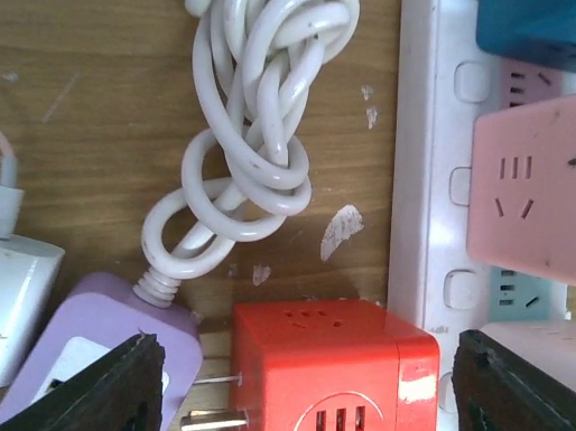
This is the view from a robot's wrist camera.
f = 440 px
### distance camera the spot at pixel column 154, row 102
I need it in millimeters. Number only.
167

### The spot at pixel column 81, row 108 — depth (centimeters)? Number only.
16.1

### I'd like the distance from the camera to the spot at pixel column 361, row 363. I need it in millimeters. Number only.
130

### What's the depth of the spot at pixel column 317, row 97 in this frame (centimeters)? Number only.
18.5

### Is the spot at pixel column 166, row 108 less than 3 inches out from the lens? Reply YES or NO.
NO

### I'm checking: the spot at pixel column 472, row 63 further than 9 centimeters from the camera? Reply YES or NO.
YES

